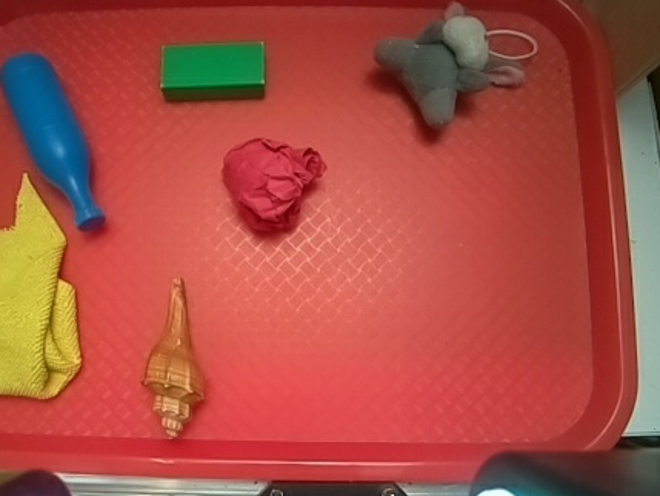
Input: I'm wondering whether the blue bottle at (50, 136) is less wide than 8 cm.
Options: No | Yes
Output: Yes
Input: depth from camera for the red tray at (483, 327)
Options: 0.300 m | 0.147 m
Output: 0.300 m
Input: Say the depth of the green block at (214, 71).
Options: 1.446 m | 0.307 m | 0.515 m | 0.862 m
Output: 0.307 m
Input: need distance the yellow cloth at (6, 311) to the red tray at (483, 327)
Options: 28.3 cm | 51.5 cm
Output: 28.3 cm
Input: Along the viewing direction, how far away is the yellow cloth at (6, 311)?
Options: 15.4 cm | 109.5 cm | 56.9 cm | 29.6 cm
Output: 29.6 cm
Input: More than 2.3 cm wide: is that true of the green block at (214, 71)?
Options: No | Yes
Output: Yes
